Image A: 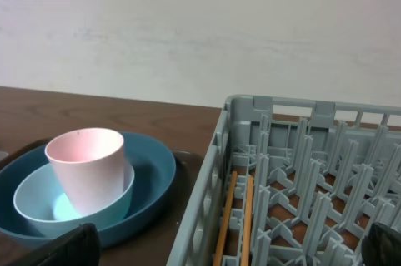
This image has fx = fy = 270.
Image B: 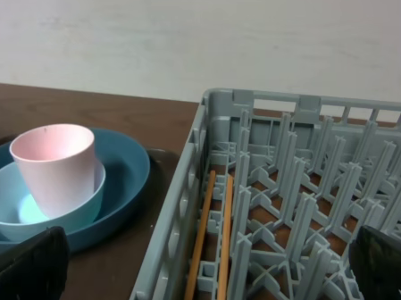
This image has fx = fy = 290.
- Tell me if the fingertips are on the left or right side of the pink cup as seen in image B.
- right
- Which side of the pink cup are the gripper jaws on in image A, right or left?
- right
